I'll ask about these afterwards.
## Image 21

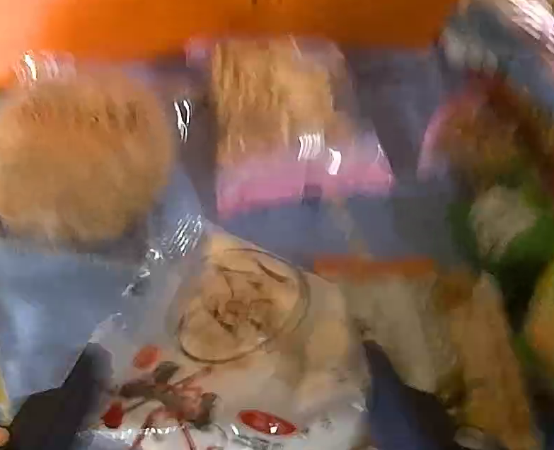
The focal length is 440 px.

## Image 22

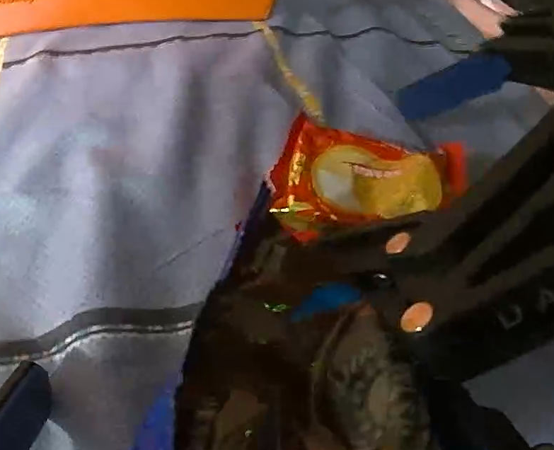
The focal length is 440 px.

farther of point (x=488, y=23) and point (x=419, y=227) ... point (x=488, y=23)
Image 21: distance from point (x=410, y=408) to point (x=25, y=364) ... 121 mm
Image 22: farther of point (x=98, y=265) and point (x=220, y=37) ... point (x=220, y=37)
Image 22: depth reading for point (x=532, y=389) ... 132 mm
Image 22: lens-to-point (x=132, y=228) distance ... 129 mm
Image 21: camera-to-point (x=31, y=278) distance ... 139 mm
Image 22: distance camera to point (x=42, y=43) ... 192 mm
